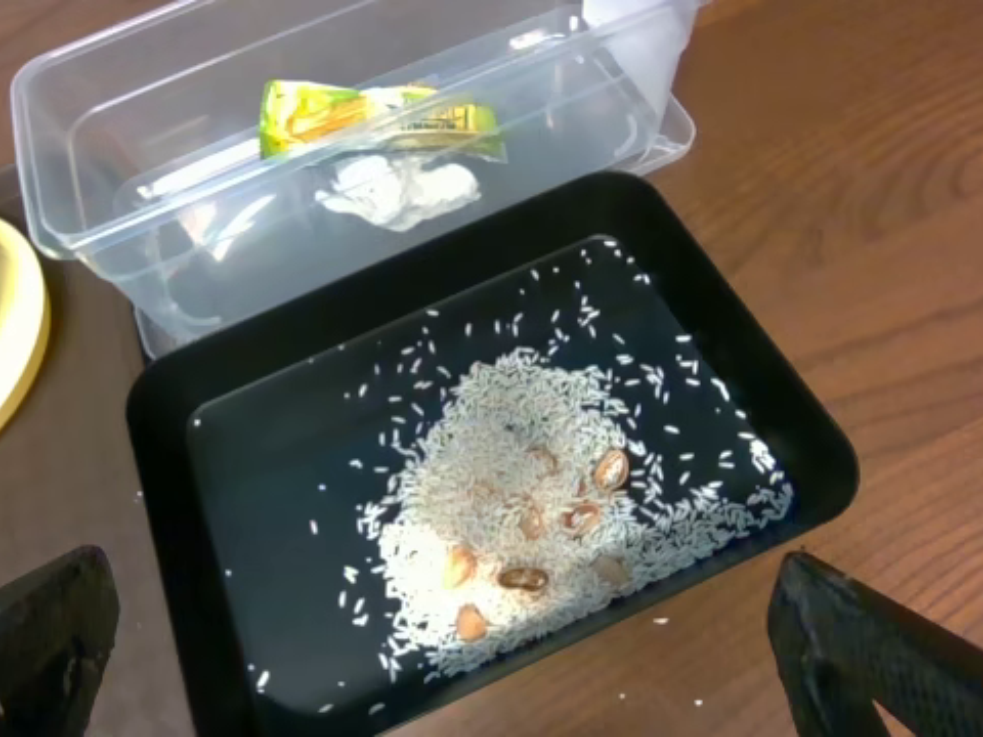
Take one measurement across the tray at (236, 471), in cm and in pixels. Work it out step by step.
Real size ≈ 27.2 cm
Edges: (165, 595), (758, 326)
Apparent size = √((758 − 165)² + (595 − 326)²) = 651 px
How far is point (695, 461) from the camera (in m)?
0.29
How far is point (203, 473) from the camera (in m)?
0.32
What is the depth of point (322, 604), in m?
0.29
